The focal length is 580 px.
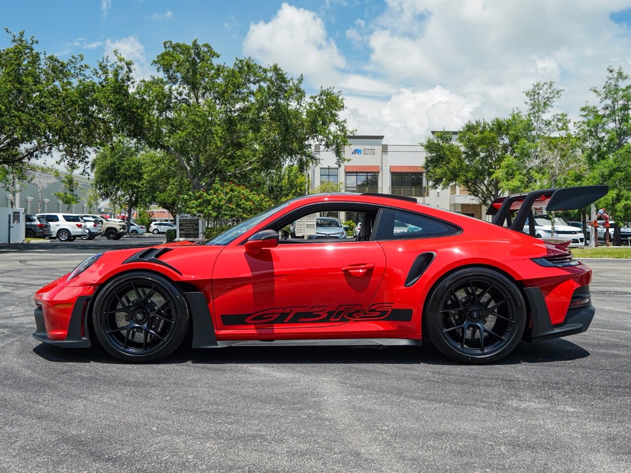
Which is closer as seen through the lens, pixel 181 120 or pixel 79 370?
pixel 79 370

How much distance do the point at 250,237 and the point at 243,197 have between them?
19464 millimetres

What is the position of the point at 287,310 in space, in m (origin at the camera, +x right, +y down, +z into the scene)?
(-0.21, 0.57, 4.48)

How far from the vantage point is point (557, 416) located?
3371 millimetres

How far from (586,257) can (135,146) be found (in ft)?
77.1

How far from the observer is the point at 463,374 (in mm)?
4281

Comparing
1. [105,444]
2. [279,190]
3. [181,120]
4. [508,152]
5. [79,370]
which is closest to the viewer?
[105,444]

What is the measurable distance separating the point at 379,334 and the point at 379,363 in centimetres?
28

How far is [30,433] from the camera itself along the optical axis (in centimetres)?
306

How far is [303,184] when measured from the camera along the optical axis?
59.0m

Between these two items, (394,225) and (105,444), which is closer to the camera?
(105,444)

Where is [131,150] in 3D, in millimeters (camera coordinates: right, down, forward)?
(-18219, -8584, 57781)

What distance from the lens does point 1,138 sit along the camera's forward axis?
28.7m

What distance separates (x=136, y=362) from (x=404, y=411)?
2.21 meters

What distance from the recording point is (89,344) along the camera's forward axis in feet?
14.9

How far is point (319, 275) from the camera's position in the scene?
14.6 ft

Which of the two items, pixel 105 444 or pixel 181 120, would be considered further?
pixel 181 120

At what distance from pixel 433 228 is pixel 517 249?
67 centimetres

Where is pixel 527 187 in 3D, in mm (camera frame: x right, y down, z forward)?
(12720, -2910, 34906)

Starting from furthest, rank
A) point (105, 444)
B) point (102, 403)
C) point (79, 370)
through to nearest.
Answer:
point (79, 370) > point (102, 403) > point (105, 444)

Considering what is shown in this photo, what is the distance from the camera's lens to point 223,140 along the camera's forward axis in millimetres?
29922

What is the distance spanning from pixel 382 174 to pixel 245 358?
61.8 metres

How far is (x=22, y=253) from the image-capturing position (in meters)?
21.4
